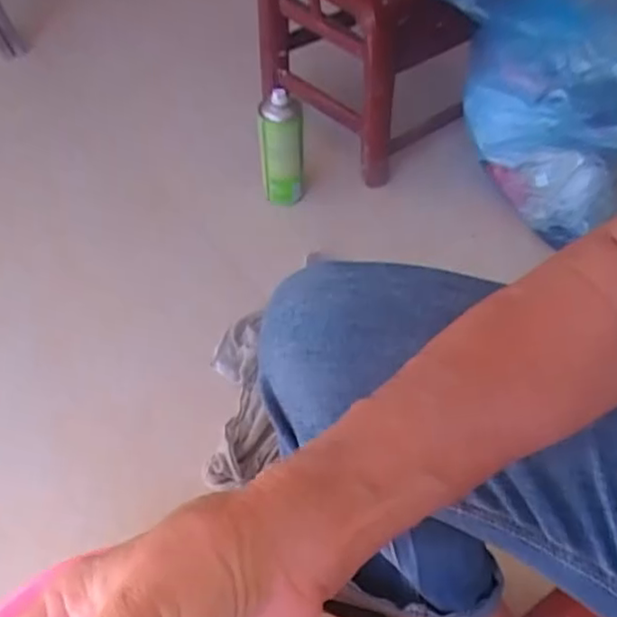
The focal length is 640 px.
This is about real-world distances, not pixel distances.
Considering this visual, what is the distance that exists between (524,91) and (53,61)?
95.6cm

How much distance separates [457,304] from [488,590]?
1.081 feet

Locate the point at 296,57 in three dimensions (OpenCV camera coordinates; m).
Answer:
(-0.021, -0.437, 1.145)

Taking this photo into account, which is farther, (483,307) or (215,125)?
(215,125)

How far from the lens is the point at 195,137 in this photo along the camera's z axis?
1237mm

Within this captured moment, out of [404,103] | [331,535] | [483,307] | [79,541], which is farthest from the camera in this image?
[404,103]

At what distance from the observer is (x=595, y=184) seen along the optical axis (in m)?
0.889

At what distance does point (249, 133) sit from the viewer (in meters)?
1.274

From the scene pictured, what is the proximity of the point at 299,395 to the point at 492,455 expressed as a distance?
0.130 metres

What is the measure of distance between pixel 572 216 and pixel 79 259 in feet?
2.367

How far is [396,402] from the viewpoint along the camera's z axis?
9.77 inches

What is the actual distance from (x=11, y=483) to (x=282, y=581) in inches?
25.69

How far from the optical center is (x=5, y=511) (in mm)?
722

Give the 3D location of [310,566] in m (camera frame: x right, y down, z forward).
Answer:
(0.001, 0.087, 0.211)

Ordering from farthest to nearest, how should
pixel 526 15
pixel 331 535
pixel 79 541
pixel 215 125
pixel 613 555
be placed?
pixel 215 125
pixel 526 15
pixel 79 541
pixel 613 555
pixel 331 535

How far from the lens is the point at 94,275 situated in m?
0.964

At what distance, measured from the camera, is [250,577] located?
19.4 centimetres

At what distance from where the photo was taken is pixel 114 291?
954 mm

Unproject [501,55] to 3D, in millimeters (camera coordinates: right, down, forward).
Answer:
(255, -332, 863)

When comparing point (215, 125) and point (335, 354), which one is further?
point (215, 125)

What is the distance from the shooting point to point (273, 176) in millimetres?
1010

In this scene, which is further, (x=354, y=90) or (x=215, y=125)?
(x=215, y=125)

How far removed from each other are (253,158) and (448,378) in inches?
42.79
